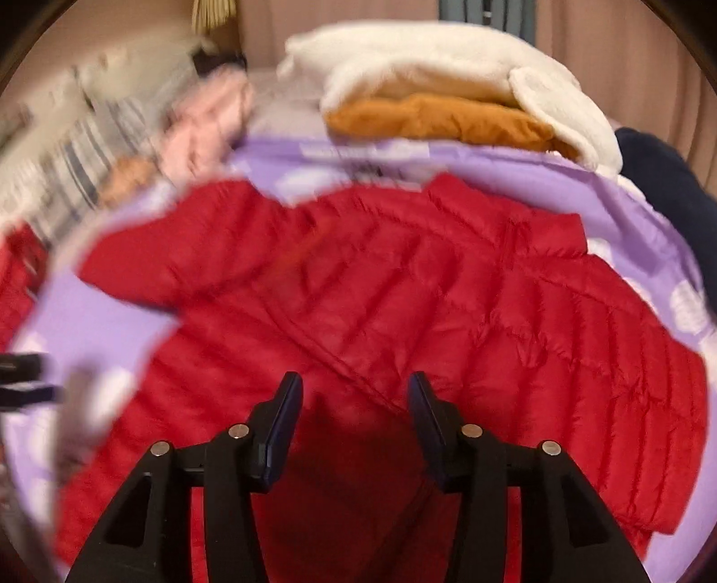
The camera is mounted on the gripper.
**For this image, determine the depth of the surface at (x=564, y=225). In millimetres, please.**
Around 213 mm.

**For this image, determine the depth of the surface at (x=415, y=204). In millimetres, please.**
Around 240 mm.

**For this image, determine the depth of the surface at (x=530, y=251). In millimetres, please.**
Around 205 mm.

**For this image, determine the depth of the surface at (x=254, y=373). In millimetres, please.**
Around 147 mm.

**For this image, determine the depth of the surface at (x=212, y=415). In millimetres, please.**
Around 129 mm.

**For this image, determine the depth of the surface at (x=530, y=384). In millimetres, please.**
Around 132 mm.

